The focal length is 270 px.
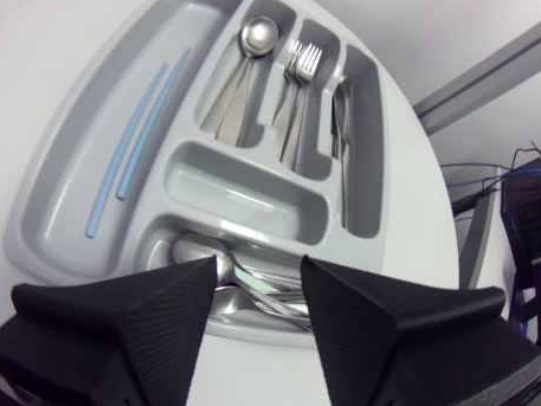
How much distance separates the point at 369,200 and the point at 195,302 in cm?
21.5

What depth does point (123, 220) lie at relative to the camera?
0.172 metres

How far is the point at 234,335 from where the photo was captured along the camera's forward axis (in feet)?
0.533

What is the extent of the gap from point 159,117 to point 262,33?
0.169 metres

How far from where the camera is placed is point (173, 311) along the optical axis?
0.061m

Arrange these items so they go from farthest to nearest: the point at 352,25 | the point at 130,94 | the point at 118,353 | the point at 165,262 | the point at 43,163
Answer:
1. the point at 352,25
2. the point at 130,94
3. the point at 165,262
4. the point at 43,163
5. the point at 118,353

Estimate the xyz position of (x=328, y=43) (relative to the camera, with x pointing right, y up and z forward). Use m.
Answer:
(0.077, 0.206, 0.299)

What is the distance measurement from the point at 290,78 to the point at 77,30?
26.0 cm

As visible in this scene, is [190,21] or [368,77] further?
[368,77]

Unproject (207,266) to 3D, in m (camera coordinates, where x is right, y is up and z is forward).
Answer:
(-0.023, -0.024, 0.095)

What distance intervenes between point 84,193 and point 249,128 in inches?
5.87

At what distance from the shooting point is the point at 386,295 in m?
0.056

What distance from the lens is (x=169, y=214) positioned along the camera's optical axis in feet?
0.514

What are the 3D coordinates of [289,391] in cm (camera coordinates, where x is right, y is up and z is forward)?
(1.8, -16.3, 19.2)

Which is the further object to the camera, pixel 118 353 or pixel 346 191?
pixel 346 191

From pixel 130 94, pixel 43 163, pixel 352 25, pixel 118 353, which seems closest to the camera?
pixel 118 353

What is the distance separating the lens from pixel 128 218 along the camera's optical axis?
172 mm

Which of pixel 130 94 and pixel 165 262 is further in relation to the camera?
pixel 130 94

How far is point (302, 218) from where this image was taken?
0.226 meters

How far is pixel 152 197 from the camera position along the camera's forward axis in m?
0.152

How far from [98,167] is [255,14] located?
0.252m

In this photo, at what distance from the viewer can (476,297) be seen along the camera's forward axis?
4.2 cm

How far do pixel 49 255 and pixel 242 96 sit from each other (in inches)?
8.75
